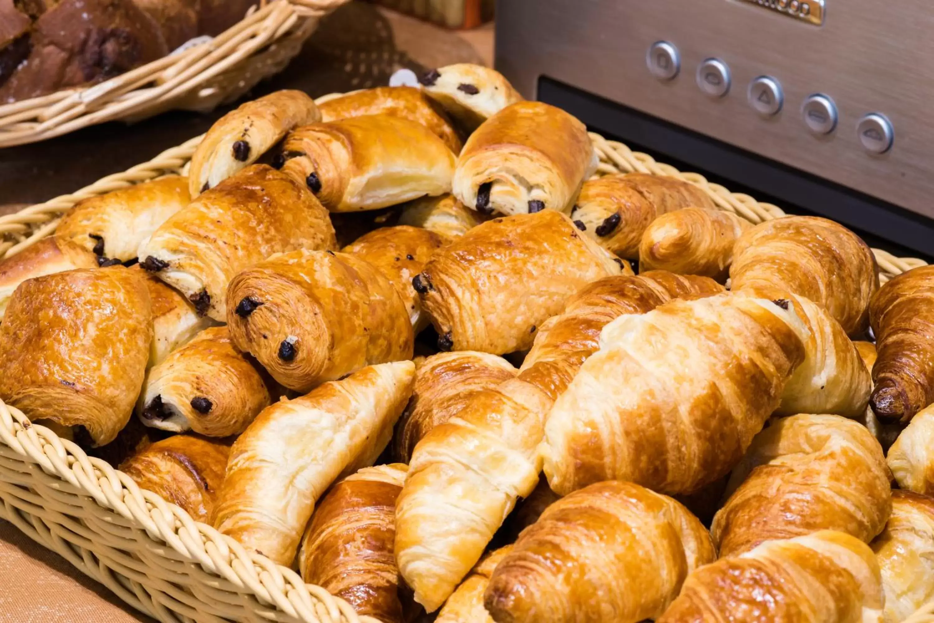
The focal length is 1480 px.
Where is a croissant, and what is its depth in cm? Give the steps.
Position in the image: (672, 395)
Edge pixels: (545, 470), (799, 320)
Span in the image = √((799 - 545)² + (470 - 320)²) = 295 px
Physical span ≈ 11.5 cm
Distance = focal length · physical span / span in the image = 1480 · 11.5 / 295 = 57.7 cm
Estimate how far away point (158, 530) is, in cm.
59.9
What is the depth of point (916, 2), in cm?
76.2
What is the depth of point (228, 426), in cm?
67.8
